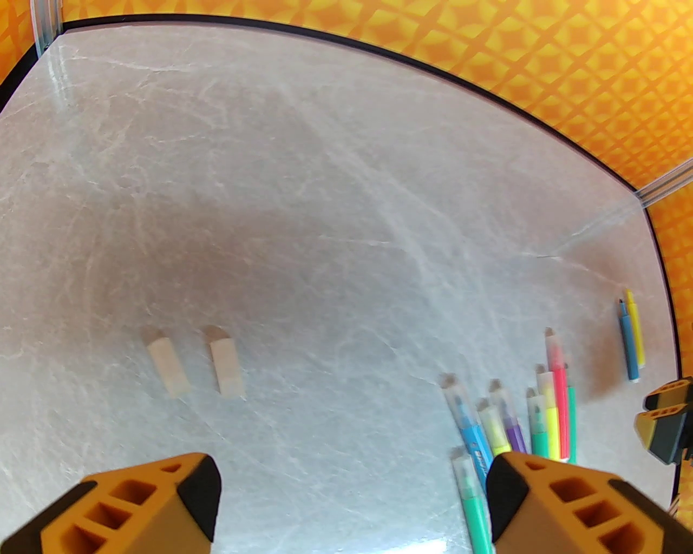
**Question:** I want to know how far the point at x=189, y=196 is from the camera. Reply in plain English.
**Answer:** 24.2 centimeters, roughly.

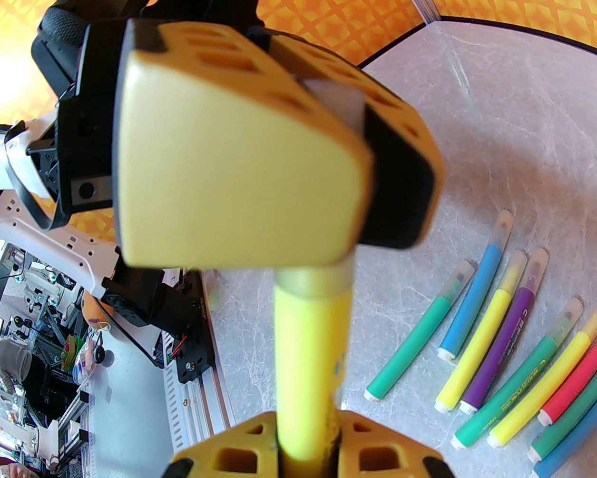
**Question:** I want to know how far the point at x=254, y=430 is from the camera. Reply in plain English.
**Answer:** 7.2 centimeters, roughly.

